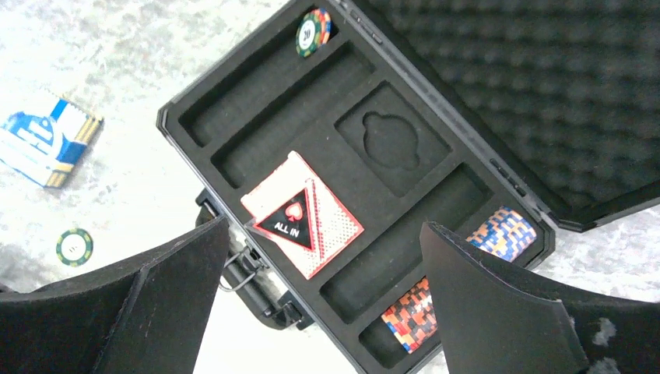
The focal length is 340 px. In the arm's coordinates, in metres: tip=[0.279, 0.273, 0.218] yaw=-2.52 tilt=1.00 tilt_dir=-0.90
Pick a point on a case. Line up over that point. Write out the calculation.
Case: pixel (542, 149)
Going straight down, the gripper lands at: (343, 229)
Gap right in the image: about 0.170 m
Gap up in the image: about 0.068 m
Image right, in the arm's axes = (cos(yaw), sin(yaw)) = (cos(-2.52), sin(-2.52)) = (-0.813, -0.582)
Image up, in the arm's axes = (-sin(yaw), cos(yaw)) = (0.582, -0.813)
Move = gap right * image right + gap up * image up = 0.170 * (-0.813, -0.582) + 0.068 * (0.582, -0.813) = (-0.099, -0.154) m
New position = tip + move = (0.279, 0.273) + (-0.099, -0.154) = (0.180, 0.119) m
Distance to move = sqrt((-0.099)^2 + (-0.154)^2) = 0.183 m
Lined up to begin with (within 0.02 m)? 0.183 >= 0.02, so no
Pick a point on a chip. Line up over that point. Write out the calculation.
Chip: pixel (74, 248)
Going straight down, the gripper lands at: (343, 229)
Gap right in the image: about -0.299 m
Gap up in the image: about -0.023 m
Image right, in the arm's axes = (cos(yaw), sin(yaw)) = (cos(-2.52), sin(-2.52)) = (-0.813, -0.582)
Image up, in the arm's axes = (-sin(yaw), cos(yaw)) = (0.582, -0.813)
Move = gap right * image right + gap up * image up = -0.299 * (-0.813, -0.582) + (-0.023) * (0.582, -0.813) = (0.230, 0.193) m
New position = tip + move = (0.279, 0.273) + (0.230, 0.193) = (0.509, 0.466) m
Distance to move = sqrt(0.230^2 + 0.193^2) = 0.300 m
Lined up to begin with (within 0.02 m)? 0.300 >= 0.02, so no
